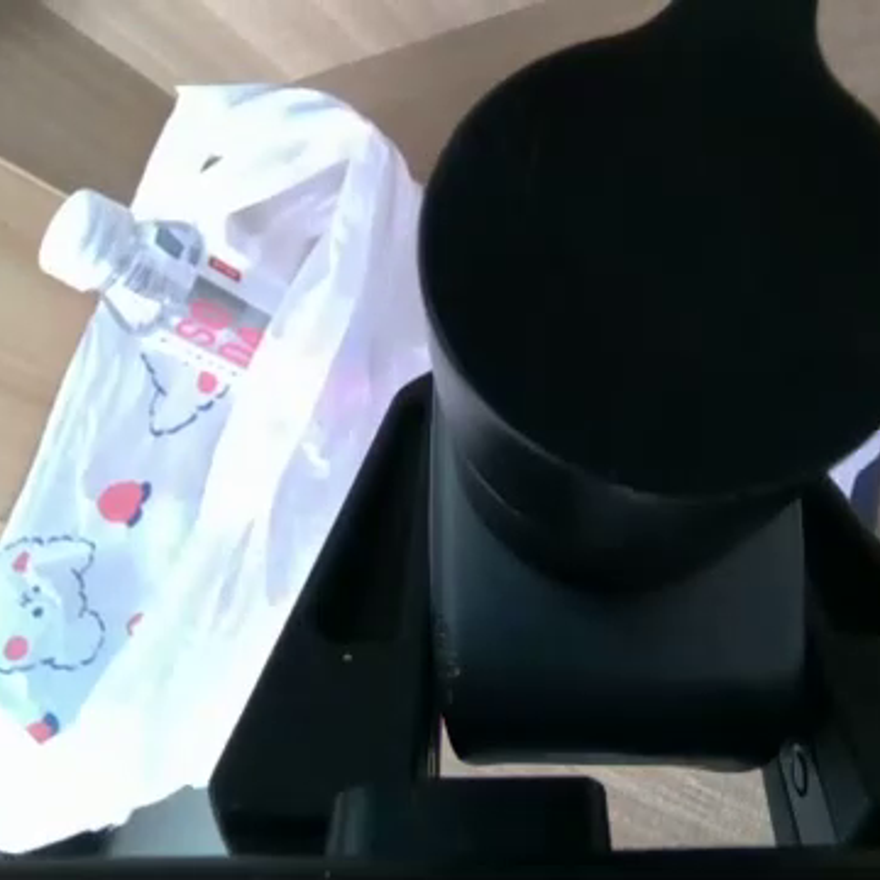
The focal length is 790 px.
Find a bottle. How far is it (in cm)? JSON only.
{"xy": [172, 289], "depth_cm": 33.8}
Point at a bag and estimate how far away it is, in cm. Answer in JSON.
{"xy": [118, 600], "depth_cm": 42.4}
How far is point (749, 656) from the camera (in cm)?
7.7
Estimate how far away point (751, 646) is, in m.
0.078
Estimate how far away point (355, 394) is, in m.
0.361
